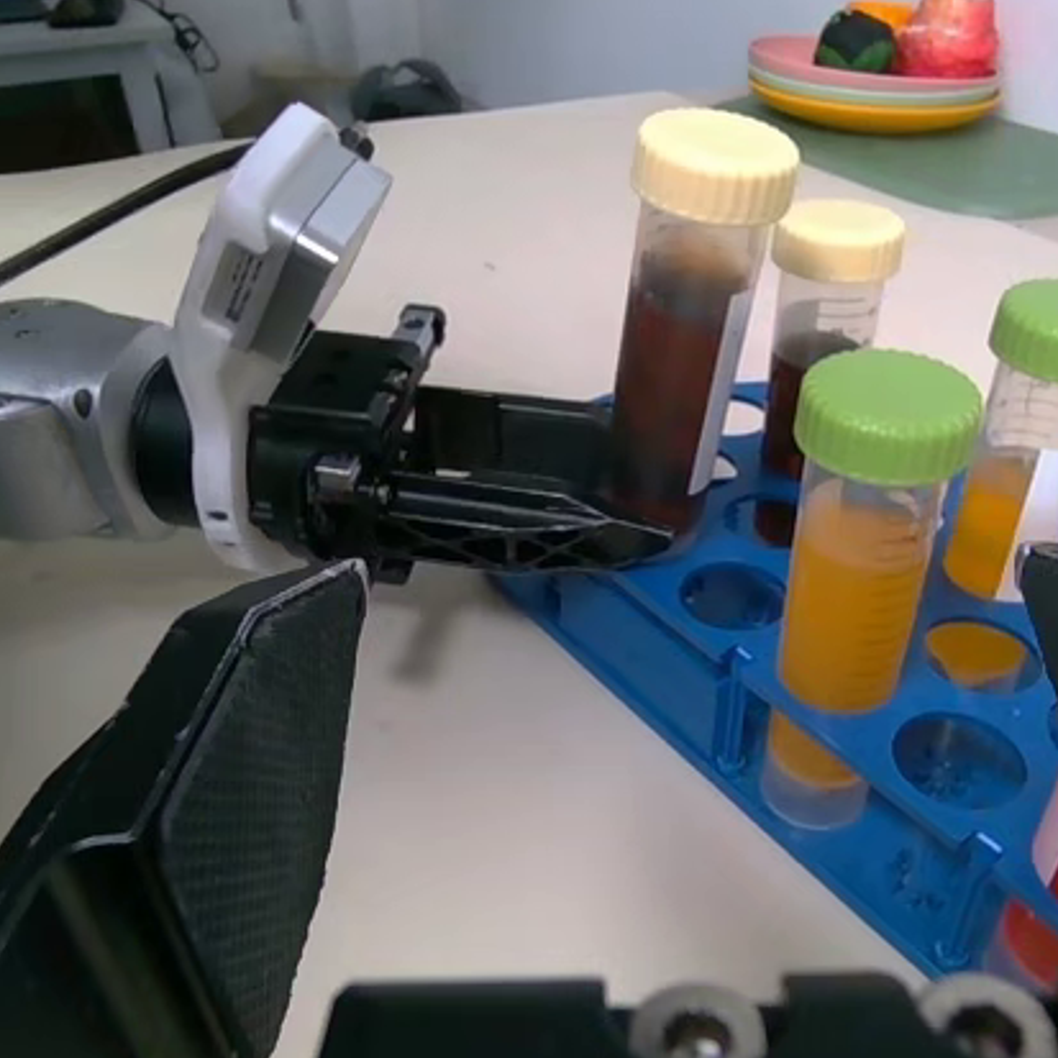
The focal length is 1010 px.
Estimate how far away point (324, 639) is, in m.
0.091
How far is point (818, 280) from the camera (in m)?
0.260
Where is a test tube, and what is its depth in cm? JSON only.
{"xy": [713, 178], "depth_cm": 20.3}
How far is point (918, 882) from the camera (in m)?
0.226
